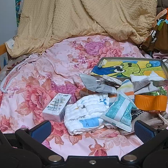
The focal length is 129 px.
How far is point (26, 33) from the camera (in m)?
0.872
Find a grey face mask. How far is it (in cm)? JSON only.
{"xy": [96, 85], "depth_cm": 36.3}
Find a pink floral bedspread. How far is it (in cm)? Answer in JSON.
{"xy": [31, 85], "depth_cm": 39.9}
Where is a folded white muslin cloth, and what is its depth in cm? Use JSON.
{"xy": [86, 113], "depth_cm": 30.8}
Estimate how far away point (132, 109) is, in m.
0.325
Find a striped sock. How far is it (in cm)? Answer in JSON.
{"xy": [126, 87], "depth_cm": 37.5}
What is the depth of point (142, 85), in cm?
37.9
